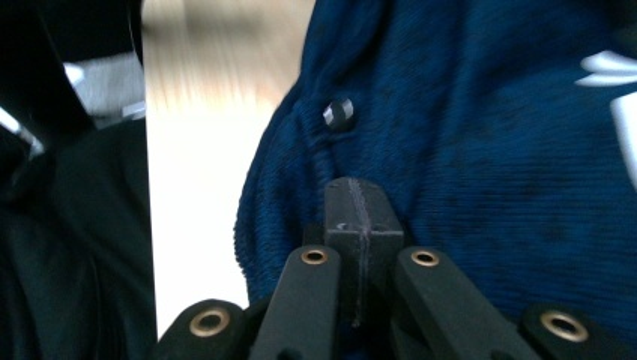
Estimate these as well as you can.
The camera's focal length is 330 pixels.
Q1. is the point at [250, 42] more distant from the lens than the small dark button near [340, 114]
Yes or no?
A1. Yes

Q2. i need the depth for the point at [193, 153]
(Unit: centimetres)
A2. 17.1

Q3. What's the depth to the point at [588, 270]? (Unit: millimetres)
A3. 81

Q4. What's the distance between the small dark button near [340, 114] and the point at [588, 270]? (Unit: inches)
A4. 3.7

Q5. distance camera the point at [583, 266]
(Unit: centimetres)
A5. 8.1

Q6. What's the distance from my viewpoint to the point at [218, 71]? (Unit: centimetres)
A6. 20.3

